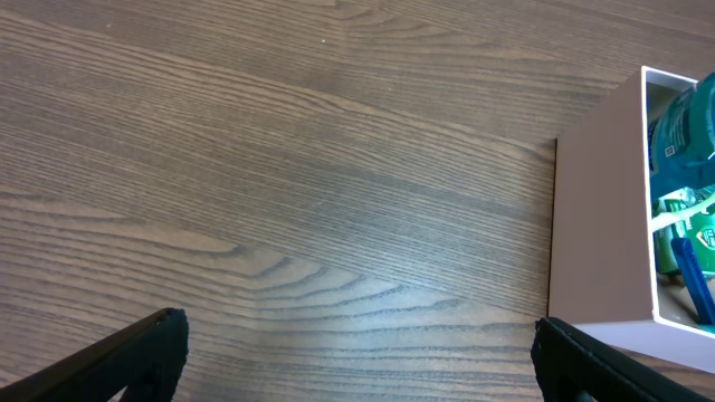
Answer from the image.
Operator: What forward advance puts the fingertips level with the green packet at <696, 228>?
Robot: approx. 7.6 inches
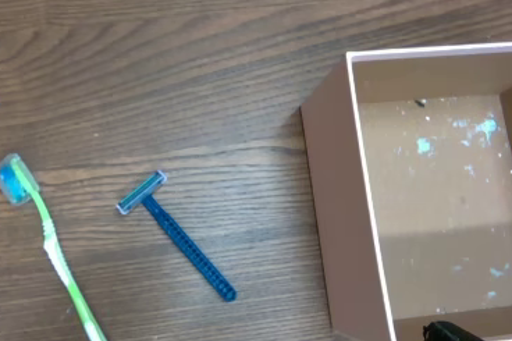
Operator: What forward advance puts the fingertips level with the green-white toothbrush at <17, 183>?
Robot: approx. 9.4 inches
